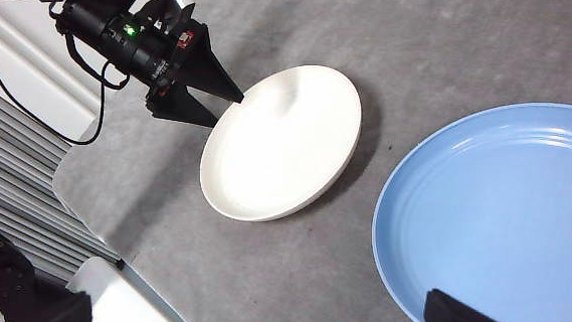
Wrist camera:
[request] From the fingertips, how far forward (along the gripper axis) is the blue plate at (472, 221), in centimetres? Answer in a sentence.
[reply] Ignoring sideways offset, the blue plate at (472, 221) is ahead of the fingertips along the gripper's pointing direction by 21.7 centimetres.
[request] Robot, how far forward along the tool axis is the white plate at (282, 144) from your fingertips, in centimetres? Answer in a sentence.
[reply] In the pointing direction, the distance still to close between the jaws and the white plate at (282, 144) is 39.4 centimetres.
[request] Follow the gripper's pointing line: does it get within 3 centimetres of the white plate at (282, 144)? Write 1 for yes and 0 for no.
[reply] 0
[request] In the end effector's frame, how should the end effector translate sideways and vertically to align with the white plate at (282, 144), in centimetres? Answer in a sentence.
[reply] In the gripper's own frame, pointing the fingers straight at the white plate at (282, 144) calls for a shift of 2.8 centimetres right and 5.9 centimetres down.
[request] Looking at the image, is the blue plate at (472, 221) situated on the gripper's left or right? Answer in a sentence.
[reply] For alignment with the blue plate at (472, 221), the direction of travel is right.
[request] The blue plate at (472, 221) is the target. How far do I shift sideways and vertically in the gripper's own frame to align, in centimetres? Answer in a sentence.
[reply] The in-plane displacement from the gripper axis to the blue plate at (472, 221) amounts to 16.6 centimetres right and 7.4 centimetres down.
